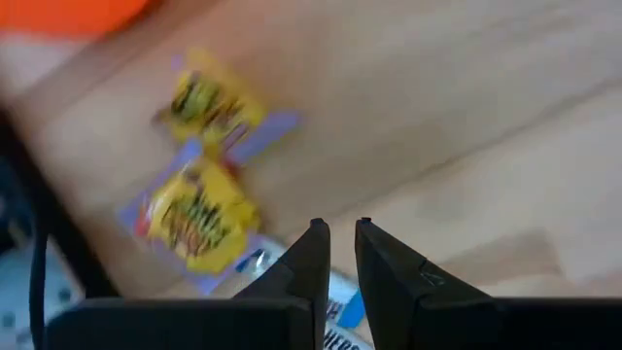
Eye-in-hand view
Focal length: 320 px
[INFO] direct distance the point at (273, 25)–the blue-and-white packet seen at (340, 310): 17.9 centimetres.
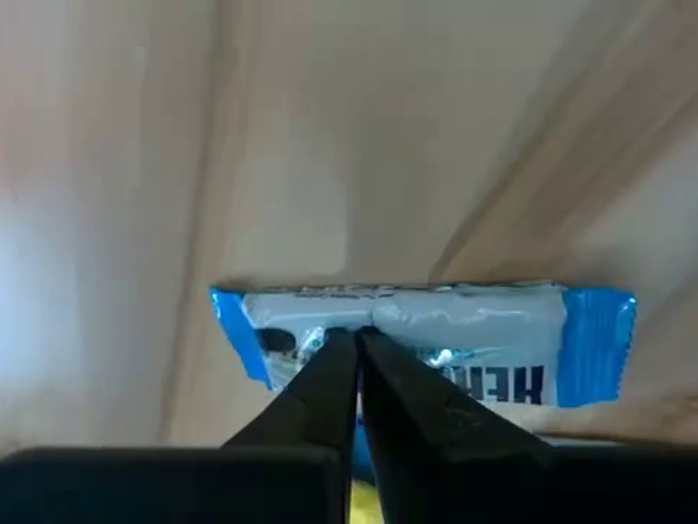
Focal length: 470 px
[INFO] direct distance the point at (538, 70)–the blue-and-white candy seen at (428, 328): 5.4 centimetres.
